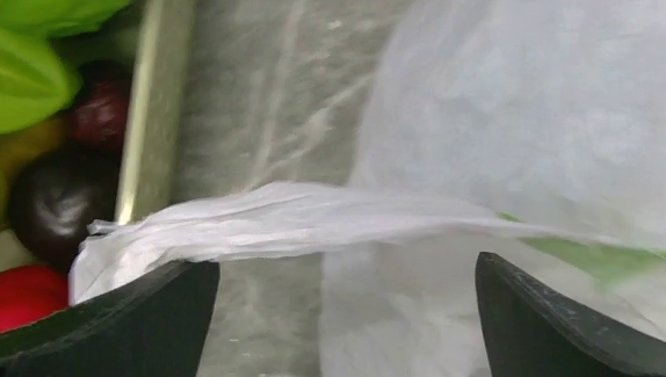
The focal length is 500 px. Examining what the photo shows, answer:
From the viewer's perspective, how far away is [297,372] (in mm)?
284

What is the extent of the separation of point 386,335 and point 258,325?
7.4cm

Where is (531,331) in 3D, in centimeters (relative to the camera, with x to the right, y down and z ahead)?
(4.0, 2.9, 9.7)

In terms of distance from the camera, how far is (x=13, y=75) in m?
0.212

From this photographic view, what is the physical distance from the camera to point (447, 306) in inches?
10.93

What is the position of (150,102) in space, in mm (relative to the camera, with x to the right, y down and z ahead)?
(-77, -36, 219)

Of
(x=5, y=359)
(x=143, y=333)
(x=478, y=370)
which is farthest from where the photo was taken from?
(x=478, y=370)

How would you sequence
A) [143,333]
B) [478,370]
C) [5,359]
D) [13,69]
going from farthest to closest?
[478,370], [13,69], [143,333], [5,359]

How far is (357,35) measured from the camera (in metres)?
0.304

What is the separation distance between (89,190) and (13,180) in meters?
0.035

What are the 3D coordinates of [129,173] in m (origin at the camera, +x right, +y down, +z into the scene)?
(-0.082, -0.006, 0.208)

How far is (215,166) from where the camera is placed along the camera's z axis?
29.4cm

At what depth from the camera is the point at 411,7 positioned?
30.7 centimetres

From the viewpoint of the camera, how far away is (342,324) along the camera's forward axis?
28.6 cm

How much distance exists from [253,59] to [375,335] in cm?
17.6

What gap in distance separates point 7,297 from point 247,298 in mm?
115

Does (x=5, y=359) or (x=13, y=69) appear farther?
(x=13, y=69)

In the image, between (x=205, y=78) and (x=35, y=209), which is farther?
(x=205, y=78)

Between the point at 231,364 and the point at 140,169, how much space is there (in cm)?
13.0

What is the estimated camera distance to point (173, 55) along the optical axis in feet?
0.829

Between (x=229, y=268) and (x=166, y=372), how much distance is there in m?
0.176

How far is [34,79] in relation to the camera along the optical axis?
21.5cm

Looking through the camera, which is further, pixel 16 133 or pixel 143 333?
pixel 16 133
